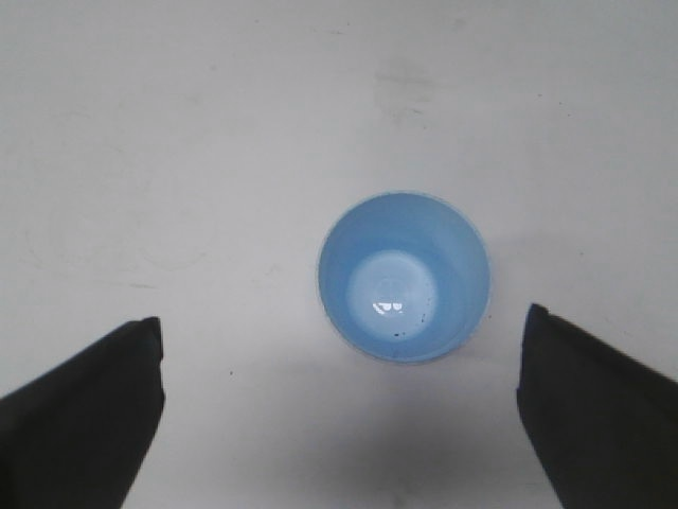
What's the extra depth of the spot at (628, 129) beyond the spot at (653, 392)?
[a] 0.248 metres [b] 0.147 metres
a
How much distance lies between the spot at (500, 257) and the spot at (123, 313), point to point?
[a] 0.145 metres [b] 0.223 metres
b
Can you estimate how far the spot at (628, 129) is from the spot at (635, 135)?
0.005 metres
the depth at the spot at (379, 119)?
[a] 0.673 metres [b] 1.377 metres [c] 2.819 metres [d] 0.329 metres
d
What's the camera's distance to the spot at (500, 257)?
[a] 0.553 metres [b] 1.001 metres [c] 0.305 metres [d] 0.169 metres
c
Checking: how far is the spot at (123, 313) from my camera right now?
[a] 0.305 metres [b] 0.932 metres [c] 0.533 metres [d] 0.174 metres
a
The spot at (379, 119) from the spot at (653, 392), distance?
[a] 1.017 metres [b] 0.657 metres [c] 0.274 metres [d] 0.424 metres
c
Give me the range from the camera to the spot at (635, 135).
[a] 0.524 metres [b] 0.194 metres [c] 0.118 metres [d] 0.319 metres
d
